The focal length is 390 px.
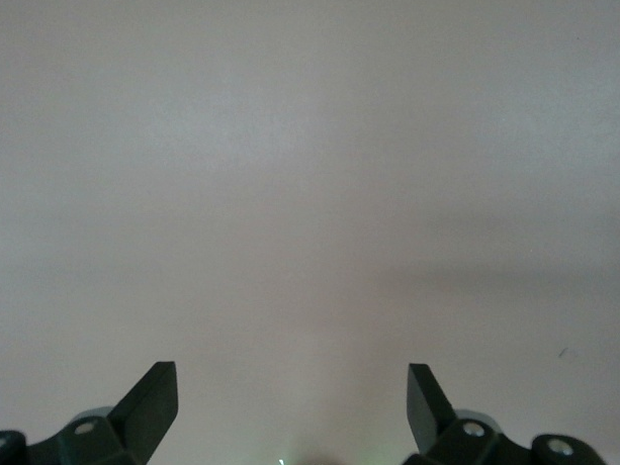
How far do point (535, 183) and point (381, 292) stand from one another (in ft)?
0.93

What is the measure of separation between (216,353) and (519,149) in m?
0.59

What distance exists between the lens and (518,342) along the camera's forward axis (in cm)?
62.0

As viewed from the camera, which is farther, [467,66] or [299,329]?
[299,329]

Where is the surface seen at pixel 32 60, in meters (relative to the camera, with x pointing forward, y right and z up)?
(0.636, -0.444, 0.276)

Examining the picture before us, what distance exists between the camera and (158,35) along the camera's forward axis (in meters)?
0.61

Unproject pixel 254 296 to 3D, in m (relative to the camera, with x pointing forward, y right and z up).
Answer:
(0.658, -0.093, -0.108)

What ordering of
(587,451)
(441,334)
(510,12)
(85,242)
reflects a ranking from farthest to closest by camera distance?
(85,242) → (441,334) → (510,12) → (587,451)

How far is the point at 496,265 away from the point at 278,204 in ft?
1.16

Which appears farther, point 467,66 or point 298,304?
point 298,304

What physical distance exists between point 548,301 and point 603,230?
0.434 ft

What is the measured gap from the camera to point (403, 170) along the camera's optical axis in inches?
23.43

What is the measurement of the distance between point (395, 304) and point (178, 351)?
0.39m

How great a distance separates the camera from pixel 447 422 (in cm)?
11.2

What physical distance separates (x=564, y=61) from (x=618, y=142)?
0.14m

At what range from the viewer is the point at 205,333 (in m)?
0.68

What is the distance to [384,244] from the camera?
617 mm

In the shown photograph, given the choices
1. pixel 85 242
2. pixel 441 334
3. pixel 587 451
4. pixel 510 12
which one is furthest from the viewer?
pixel 85 242

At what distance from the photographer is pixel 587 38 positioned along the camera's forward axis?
21.23 inches

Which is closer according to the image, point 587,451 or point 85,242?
point 587,451

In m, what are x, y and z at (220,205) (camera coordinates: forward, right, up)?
(0.639, -0.144, 0.043)

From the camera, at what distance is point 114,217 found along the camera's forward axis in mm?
664

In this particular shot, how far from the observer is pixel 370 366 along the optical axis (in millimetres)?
654
